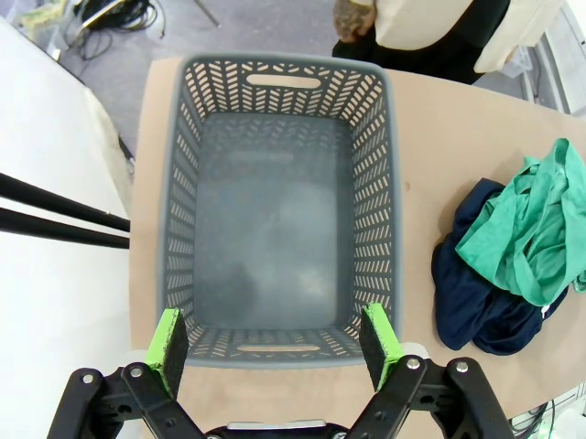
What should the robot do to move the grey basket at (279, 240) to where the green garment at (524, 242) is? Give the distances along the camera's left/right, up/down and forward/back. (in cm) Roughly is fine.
32 cm right, 0 cm down, 5 cm back
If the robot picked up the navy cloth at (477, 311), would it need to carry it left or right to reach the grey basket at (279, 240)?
Left
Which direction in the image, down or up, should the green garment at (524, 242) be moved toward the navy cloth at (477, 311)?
Down
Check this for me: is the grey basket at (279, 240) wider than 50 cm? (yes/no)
No
